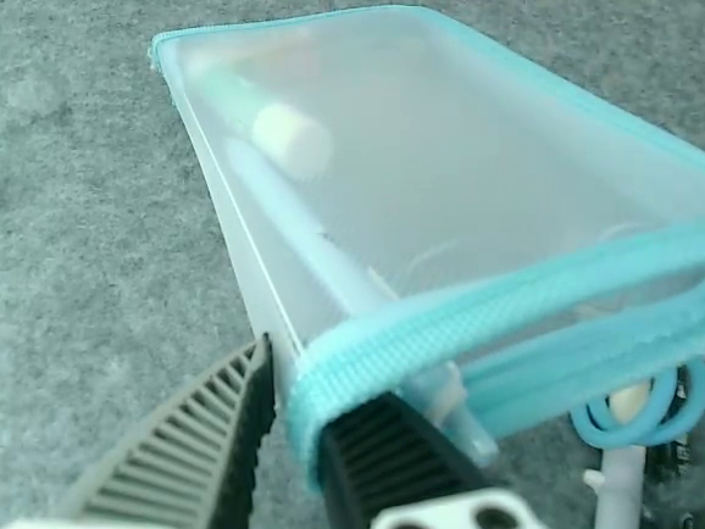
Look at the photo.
The estimated depth of the white stubby cylinder at 290,139 from the camera is 210 mm.
The surface at 525,104 has a depth from the camera of 242 mm.
The surface at 264,218 has a depth from the camera of 170 mm.
